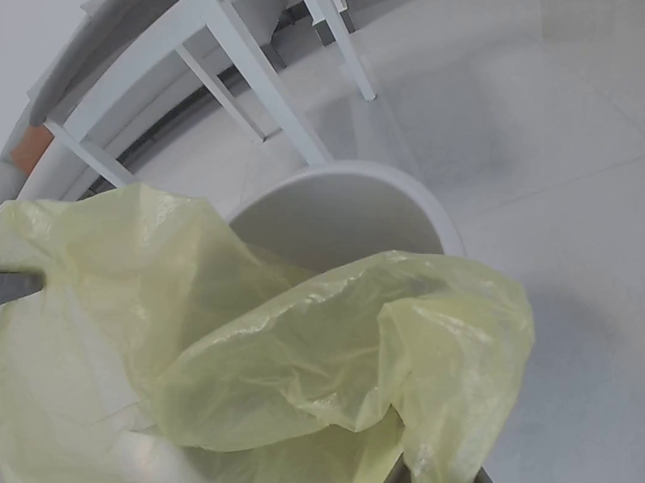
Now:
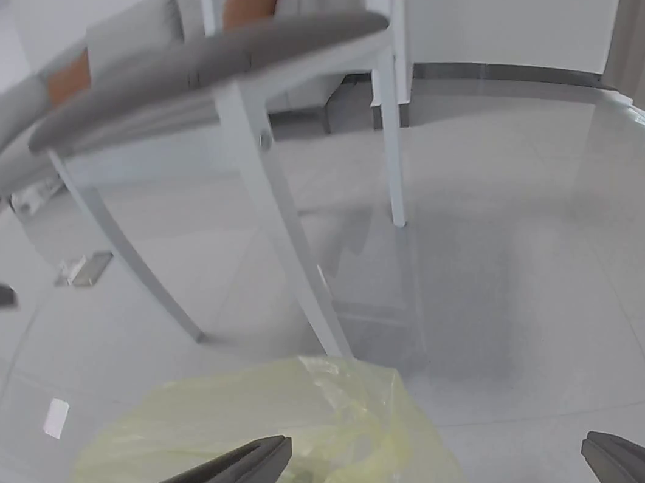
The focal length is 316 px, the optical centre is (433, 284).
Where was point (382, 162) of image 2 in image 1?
[339, 60]
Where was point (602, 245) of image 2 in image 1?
[566, 53]
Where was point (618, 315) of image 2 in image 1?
[597, 98]
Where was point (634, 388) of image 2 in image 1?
[631, 148]
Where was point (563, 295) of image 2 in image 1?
[538, 97]
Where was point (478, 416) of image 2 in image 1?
[486, 204]
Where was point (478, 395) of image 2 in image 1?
[480, 189]
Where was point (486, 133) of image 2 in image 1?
[431, 8]
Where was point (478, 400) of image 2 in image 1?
[481, 193]
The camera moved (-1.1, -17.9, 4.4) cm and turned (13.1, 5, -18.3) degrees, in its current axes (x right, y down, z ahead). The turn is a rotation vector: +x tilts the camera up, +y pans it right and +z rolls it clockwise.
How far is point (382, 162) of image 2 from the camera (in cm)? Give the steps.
Match in image 1: (339, 60)
Lens distortion: too large to triangulate
Depth ~ 94.3 cm
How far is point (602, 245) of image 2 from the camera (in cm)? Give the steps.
Match in image 1: (566, 53)
Lens distortion: too large to triangulate
Depth ~ 67.6 cm
